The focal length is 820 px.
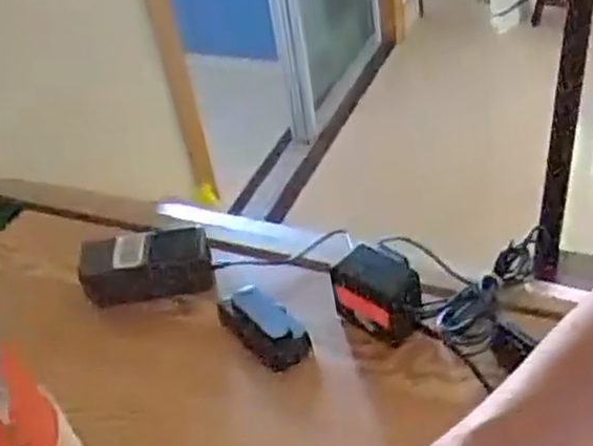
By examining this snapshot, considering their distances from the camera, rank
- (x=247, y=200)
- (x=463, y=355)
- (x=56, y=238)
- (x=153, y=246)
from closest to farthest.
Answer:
1. (x=463, y=355)
2. (x=153, y=246)
3. (x=56, y=238)
4. (x=247, y=200)

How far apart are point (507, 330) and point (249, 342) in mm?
253

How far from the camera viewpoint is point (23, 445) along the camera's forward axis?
631 mm

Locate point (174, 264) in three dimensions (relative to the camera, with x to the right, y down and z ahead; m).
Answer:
(-0.126, 0.044, 0.870)

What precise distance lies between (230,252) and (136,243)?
0.320 ft

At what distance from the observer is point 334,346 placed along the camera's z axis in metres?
0.792

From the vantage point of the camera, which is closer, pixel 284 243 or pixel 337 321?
pixel 337 321

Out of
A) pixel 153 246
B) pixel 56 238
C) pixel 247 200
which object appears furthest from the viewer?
pixel 247 200

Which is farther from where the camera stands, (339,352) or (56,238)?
(56,238)

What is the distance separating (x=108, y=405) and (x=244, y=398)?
12.2cm

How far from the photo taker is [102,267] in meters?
0.853

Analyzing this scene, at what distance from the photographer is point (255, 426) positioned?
0.745 metres

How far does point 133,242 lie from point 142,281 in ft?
0.161

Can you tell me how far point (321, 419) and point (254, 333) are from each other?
0.120m

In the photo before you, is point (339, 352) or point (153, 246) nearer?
point (339, 352)

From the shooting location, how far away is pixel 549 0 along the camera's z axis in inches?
106.65

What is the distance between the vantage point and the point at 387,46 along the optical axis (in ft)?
9.431

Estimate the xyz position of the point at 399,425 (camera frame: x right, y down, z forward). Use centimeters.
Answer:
(9.1, 18.0, 71.6)

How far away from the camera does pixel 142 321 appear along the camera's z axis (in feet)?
2.757

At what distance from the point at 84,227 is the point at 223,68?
188.8 cm

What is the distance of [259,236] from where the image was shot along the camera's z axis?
3.101 ft

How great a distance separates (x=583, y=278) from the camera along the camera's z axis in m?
1.343

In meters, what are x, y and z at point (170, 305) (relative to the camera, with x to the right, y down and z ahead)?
(-0.128, 0.085, 0.851)
